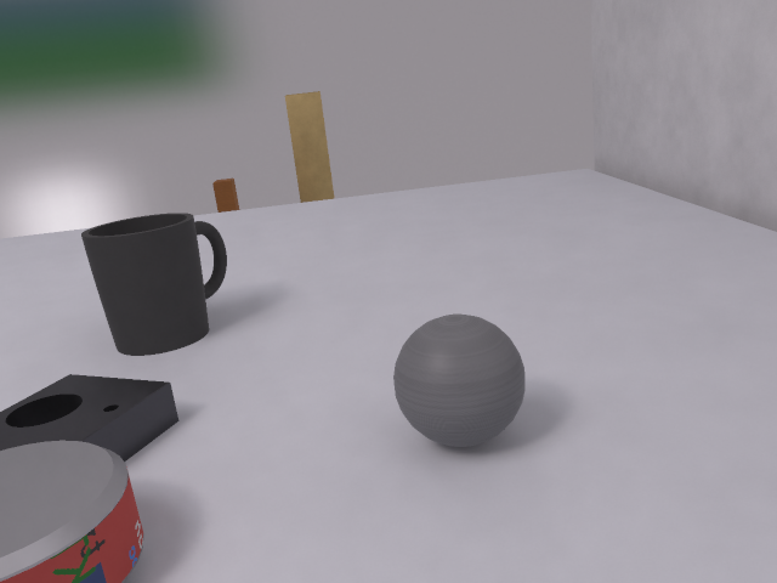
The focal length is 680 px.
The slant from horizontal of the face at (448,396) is 77 deg.
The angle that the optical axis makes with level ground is 17 deg.
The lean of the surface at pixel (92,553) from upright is 0 deg.
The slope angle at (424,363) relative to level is 52 deg.
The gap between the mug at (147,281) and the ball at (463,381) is 20.0cm.
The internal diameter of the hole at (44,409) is 3.4cm.
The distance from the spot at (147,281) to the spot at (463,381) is 25.0cm.
